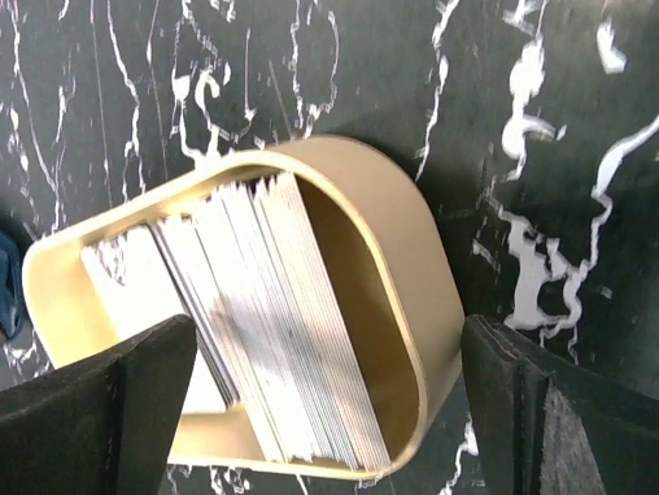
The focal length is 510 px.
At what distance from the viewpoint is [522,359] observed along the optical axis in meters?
0.10

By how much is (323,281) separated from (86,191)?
169 millimetres

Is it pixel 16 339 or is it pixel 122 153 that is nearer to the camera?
pixel 122 153

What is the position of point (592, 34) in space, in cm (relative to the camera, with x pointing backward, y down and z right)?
(-12.1, -5.1, 6.3)

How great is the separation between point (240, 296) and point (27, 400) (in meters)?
0.08

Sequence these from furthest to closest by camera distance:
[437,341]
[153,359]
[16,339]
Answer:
1. [16,339]
2. [437,341]
3. [153,359]

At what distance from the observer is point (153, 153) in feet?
0.72

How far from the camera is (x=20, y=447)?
6.8 centimetres

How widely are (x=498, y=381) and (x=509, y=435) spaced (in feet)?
0.04

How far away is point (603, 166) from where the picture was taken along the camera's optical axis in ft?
0.42

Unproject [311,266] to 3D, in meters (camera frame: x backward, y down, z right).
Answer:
(-0.140, 0.005, -0.005)

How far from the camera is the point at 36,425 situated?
72 millimetres

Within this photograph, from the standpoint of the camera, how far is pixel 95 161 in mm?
243

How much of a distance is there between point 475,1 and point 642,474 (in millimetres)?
118

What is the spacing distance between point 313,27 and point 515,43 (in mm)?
62

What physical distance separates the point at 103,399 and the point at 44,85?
0.21 m

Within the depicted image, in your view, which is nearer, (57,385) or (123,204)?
(57,385)

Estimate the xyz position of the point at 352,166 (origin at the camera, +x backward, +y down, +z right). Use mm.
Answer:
(-137, -21, 6)

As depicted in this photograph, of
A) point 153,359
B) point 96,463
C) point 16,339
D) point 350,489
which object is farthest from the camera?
point 16,339

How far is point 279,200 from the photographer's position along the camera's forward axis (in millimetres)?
138

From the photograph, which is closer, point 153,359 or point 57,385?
point 57,385

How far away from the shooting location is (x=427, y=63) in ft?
0.47

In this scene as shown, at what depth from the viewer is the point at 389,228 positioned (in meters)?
0.13
